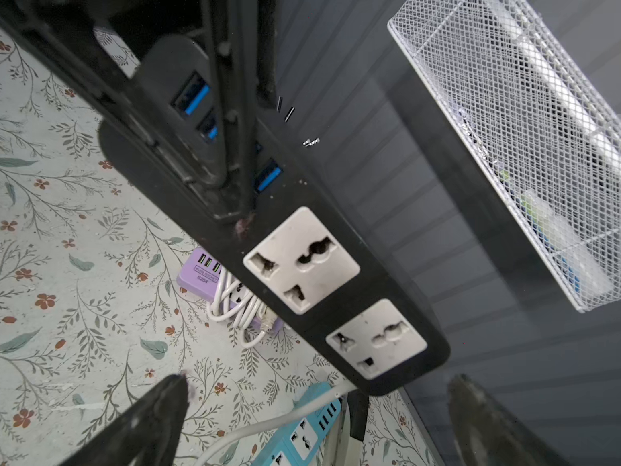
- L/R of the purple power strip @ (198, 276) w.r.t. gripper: left
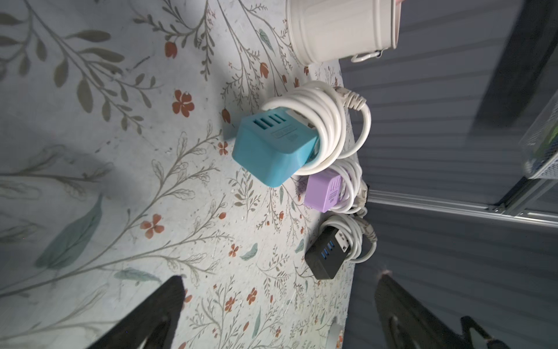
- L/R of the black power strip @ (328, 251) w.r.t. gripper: right
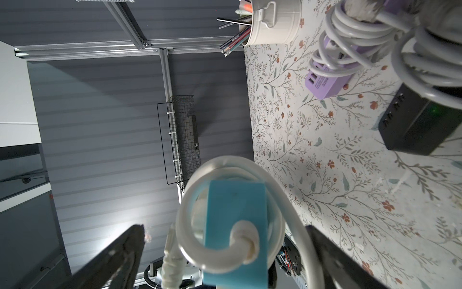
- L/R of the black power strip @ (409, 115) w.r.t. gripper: right
